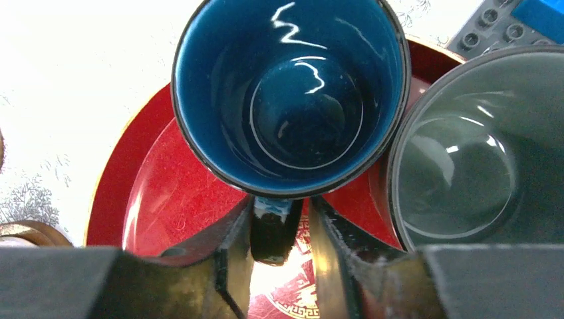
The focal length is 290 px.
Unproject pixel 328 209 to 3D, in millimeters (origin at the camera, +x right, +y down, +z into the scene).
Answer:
(17, 18, 113)

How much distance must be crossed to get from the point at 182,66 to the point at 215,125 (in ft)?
0.09

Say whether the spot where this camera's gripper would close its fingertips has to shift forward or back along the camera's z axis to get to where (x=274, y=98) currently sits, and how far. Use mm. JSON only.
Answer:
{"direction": "forward", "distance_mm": 21}

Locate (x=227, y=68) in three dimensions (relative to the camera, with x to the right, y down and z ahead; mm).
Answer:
(-27, -44, 134)

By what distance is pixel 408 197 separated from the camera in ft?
0.57

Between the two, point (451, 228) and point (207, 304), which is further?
point (451, 228)

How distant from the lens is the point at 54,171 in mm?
229

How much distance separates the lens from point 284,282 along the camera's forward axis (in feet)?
0.63

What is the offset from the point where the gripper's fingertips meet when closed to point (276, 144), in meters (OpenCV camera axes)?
(-0.004, -0.029, 0.025)

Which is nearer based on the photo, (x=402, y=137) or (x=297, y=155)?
(x=402, y=137)

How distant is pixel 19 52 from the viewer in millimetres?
233

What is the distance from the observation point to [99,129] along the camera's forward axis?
0.725ft

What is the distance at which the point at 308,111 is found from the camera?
17.5cm

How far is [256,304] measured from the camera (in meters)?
0.19

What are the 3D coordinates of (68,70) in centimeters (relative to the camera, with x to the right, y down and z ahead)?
(-17.1, -7.3, 22.5)

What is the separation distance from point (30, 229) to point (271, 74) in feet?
0.73

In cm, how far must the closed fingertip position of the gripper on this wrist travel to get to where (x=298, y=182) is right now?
3.9

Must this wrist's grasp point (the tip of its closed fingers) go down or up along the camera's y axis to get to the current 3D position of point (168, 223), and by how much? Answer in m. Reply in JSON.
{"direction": "down", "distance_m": 0.025}

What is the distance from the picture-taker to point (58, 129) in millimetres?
227

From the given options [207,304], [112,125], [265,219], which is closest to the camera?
[207,304]

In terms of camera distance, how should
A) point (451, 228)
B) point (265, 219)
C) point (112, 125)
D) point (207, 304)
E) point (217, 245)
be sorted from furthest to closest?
1. point (112, 125)
2. point (451, 228)
3. point (265, 219)
4. point (217, 245)
5. point (207, 304)

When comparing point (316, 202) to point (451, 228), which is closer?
point (316, 202)

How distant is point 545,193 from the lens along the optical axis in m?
0.14

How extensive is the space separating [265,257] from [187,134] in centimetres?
6.0

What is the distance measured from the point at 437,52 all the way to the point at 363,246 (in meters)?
0.12

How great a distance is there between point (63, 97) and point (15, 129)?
0.173 ft
